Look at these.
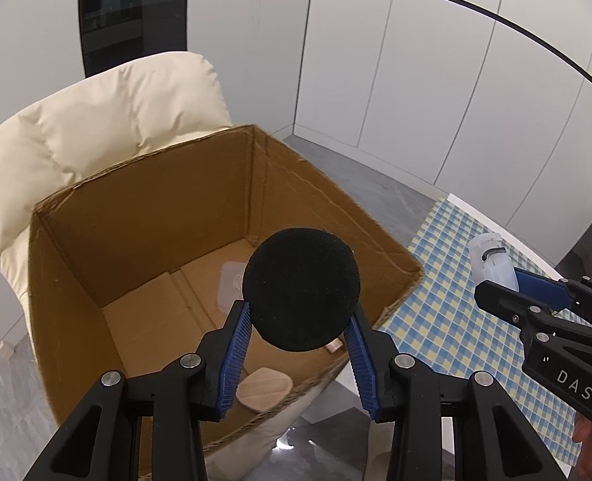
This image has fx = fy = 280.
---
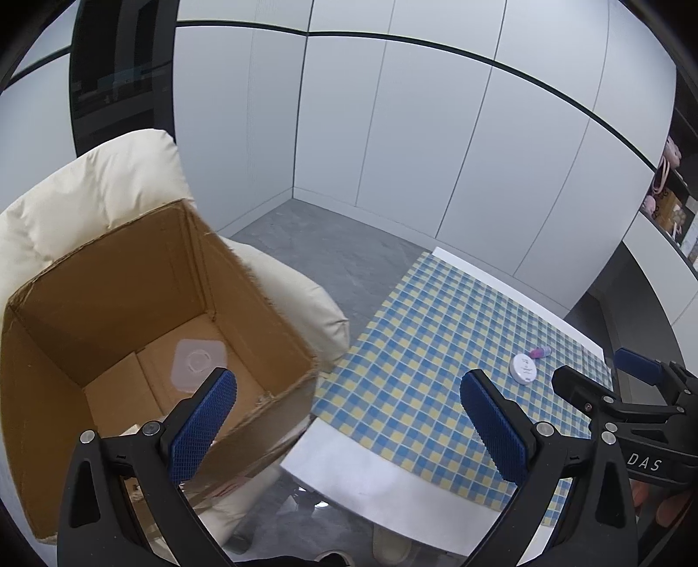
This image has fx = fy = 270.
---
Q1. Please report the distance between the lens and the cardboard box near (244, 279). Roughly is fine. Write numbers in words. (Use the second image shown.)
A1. twenty-three centimetres

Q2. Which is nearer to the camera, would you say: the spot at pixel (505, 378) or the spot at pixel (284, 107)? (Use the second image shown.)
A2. the spot at pixel (505, 378)

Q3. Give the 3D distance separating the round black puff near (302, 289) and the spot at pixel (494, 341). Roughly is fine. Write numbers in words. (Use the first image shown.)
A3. forty-three centimetres

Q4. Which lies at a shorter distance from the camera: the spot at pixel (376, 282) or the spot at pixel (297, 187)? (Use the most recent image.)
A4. the spot at pixel (376, 282)

